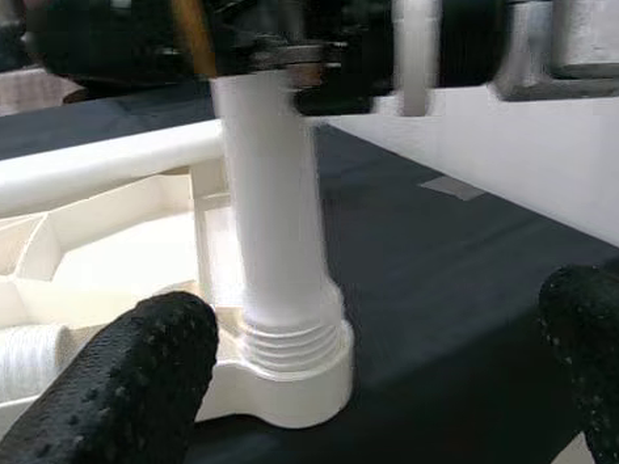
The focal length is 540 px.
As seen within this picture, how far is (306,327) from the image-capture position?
24.1cm

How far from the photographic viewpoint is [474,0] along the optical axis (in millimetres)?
144

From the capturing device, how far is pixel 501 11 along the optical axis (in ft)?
0.474

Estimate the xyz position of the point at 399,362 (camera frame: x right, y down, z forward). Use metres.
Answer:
(0.048, 0.069, 0.273)

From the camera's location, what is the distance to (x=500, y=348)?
0.295m

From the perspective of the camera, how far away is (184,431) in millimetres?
82

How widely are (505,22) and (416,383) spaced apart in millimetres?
182

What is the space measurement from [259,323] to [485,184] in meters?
0.314

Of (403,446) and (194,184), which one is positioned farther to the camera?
(194,184)

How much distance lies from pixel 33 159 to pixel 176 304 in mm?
453

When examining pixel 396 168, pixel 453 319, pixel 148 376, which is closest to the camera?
pixel 148 376

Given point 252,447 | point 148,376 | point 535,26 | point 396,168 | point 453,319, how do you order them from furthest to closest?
1. point 396,168
2. point 453,319
3. point 252,447
4. point 535,26
5. point 148,376

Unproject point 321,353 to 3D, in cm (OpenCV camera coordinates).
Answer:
(0.6, 5.6, 24.4)

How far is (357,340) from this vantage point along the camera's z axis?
0.296m

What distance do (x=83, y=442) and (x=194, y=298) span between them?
38mm

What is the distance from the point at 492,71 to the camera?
15.6cm

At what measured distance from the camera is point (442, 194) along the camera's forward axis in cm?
47.5

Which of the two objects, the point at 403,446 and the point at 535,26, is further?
the point at 403,446

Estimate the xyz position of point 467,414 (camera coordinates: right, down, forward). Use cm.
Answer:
(8.7, 10.1, 28.1)

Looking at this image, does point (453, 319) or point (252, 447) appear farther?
point (453, 319)

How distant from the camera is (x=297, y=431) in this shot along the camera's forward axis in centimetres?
24.4

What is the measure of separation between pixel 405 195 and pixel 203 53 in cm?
33.3

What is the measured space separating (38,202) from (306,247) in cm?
31.3
